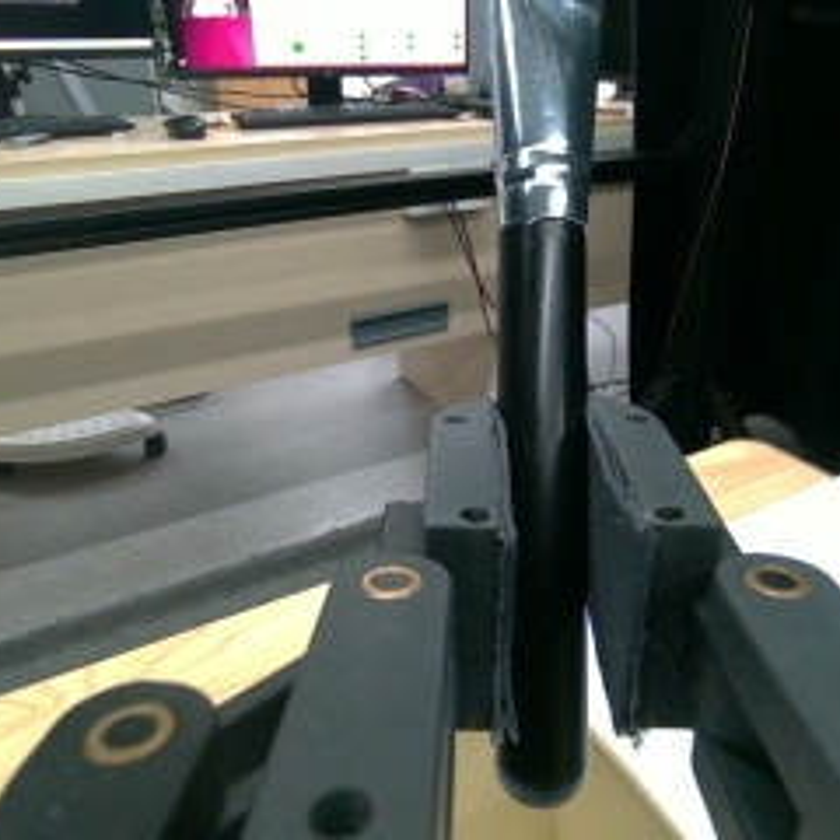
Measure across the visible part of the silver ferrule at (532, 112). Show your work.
Real span ≈ 1.4 cm
Endpoints: (495, 112), (593, 112)
Apparent span = 593 - 495 = 98 px
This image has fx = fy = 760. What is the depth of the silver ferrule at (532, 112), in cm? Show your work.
Distance = focal length × real span / apparent span = 760 × 1.4 / 98 = 10.9 cm
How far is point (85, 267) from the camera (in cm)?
115.9
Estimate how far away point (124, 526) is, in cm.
153.8
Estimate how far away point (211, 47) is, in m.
1.446
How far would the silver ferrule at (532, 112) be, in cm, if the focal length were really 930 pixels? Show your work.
Distance = focal length × real span / apparent span = 930 × 1.4 / 98 = 13.3 cm
